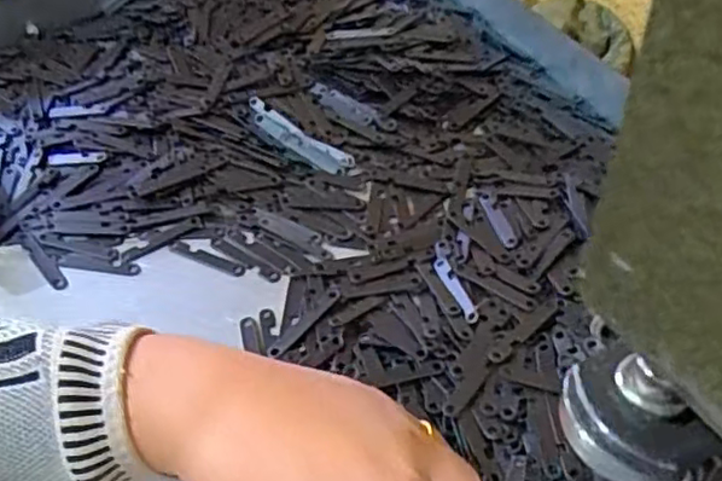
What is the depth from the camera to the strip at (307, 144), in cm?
49.8
